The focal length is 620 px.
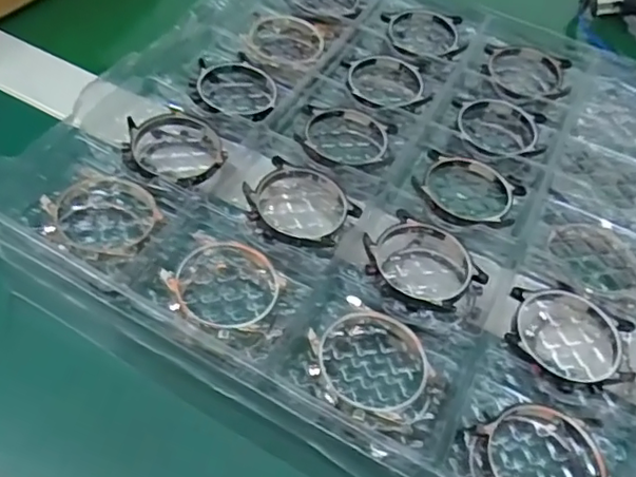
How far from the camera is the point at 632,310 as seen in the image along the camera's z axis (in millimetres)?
296

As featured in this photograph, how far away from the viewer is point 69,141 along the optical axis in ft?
1.020

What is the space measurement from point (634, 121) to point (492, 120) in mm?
92

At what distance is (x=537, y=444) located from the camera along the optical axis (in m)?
0.254

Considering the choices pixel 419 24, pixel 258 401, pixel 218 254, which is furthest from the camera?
pixel 419 24

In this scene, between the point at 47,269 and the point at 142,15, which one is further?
the point at 142,15

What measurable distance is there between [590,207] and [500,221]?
2.34 inches

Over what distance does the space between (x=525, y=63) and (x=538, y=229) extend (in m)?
0.148

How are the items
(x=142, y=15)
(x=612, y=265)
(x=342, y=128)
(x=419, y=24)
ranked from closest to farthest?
(x=612, y=265), (x=342, y=128), (x=419, y=24), (x=142, y=15)

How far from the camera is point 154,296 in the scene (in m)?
0.264

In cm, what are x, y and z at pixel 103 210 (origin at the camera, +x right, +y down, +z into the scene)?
(-10.4, -1.4, 29.4)

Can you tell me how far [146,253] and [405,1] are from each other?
27.1 centimetres

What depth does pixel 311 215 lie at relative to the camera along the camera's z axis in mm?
312

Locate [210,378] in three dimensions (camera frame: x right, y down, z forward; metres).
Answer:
(-0.044, 0.057, 0.251)

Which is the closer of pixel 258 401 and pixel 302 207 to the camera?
pixel 258 401

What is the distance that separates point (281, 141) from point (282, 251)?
0.070 m

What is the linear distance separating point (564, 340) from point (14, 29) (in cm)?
39.4

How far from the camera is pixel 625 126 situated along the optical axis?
0.393 metres

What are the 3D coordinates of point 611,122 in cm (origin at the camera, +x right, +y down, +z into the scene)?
(18.1, -7.2, 39.4)

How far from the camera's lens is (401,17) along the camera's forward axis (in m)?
0.426

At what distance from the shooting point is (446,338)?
279 millimetres

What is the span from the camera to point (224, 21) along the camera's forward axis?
1.274 feet
